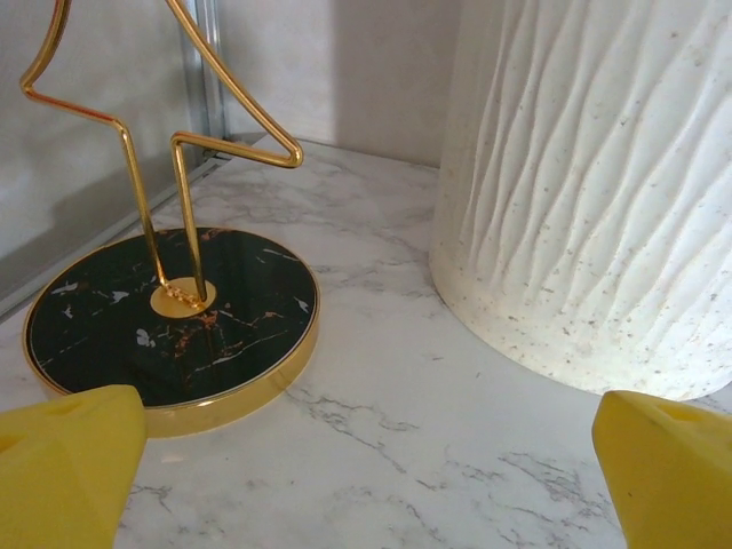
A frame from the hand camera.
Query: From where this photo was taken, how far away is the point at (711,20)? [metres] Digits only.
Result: 0.142
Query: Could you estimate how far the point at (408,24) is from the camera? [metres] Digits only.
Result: 0.422
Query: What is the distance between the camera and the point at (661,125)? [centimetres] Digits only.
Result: 16.4
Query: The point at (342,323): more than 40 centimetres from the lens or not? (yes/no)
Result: No
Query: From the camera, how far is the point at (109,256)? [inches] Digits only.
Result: 10.8
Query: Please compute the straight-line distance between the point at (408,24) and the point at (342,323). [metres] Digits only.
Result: 0.307
